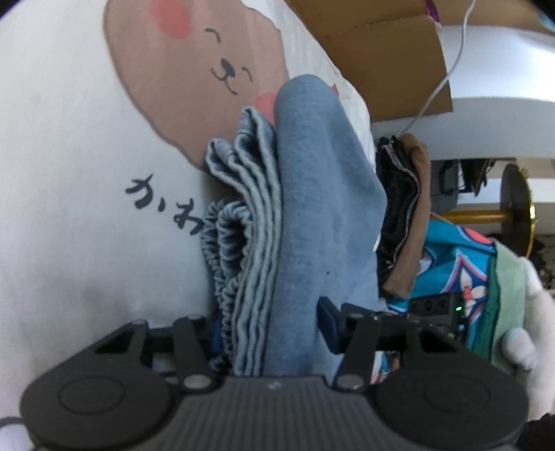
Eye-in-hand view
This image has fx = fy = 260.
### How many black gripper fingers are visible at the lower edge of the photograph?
Two fingers

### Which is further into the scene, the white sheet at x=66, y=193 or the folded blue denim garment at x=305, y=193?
folded blue denim garment

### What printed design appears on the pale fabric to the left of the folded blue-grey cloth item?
Brownish-pink shape with small black markings

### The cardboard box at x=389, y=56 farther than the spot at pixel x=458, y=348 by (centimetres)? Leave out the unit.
30.4

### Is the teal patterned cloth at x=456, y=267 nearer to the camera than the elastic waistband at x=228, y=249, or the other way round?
elastic waistband

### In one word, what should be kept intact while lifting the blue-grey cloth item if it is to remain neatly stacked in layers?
Folds

